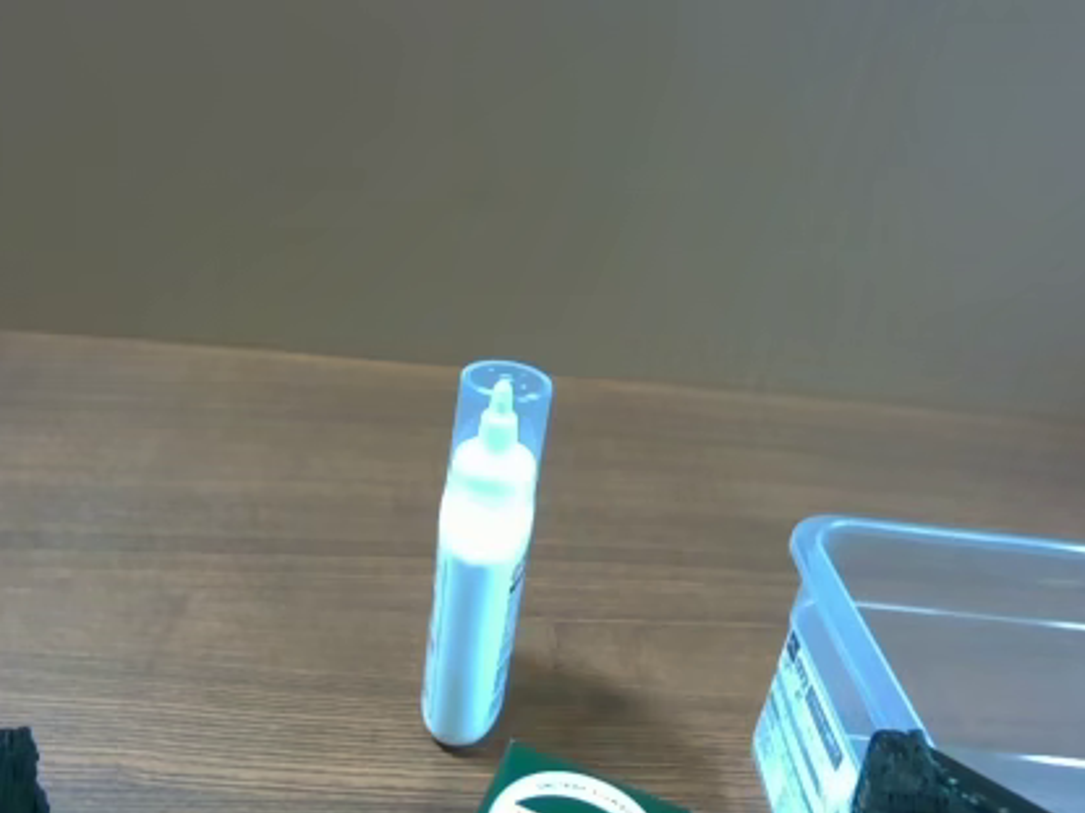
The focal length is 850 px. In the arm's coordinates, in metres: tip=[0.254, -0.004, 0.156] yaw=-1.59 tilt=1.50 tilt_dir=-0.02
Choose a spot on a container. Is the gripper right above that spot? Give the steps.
Container: pixel (1083, 662)
Spot straight below the gripper: below the picture
Offset right in the picture ~ 0.247 m
Offset up in the picture ~ 0.170 m
Picture right, in the arm's axes = (cos(yaw), sin(yaw)) = (cos(-1.59), sin(-1.59)) = (-0.019, -1.000)
Picture up, in the arm's axes = (-sin(yaw), cos(yaw)) = (1.000, -0.019)
Move = offset right * picture right + offset up * picture up = 0.247 * (-0.019, -1.000) + 0.170 * (1.000, -0.019) = (0.165, -0.250) m
Goal = tip + move = (0.254, -0.004) + (0.165, -0.250) = (0.419, -0.254) m
Length of the move = sqrt(0.165**2 + (-0.250)**2) = 0.300 m
Lined up (within 0.02 m)? 0.300 >= 0.02, so no
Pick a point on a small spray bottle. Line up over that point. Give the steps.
Small spray bottle: pixel (500, 416)
Spot straight below the gripper: below the picture
Offset right in the picture ~ 0.020 m
Offset up in the picture ~ 0.178 m
Picture right, in the arm's axes = (cos(yaw), sin(yaw)) = (cos(-1.59), sin(-1.59)) = (-0.019, -1.000)
Picture up, in the arm's axes = (-sin(yaw), cos(yaw)) = (1.000, -0.019)
Move = offset right * picture right + offset up * picture up = 0.020 * (-0.019, -1.000) + 0.178 * (1.000, -0.019) = (0.178, -0.023) m
Goal = tip + move = (0.254, -0.004) + (0.178, -0.023) = (0.432, -0.027) m
Length of the move = sqrt(0.178**2 + (-0.023)**2) = 0.179 m
Already lined up (within 0.02 m)? 0.179 >= 0.02, so no
